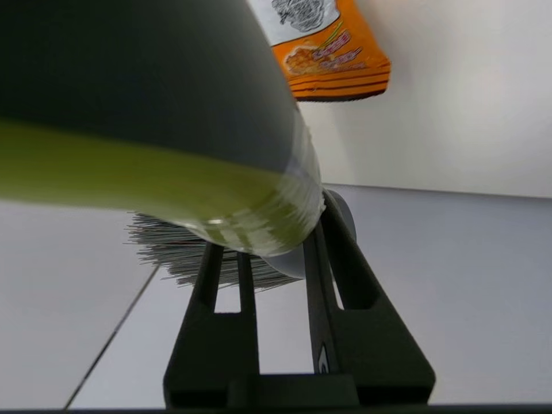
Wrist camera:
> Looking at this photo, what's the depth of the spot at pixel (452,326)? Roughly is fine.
Approximately 10 inches
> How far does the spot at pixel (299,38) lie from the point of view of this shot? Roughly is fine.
Approximately 9 inches
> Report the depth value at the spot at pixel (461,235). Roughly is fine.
Approximately 12 inches
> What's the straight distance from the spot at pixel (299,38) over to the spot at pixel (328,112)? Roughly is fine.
Approximately 4 inches
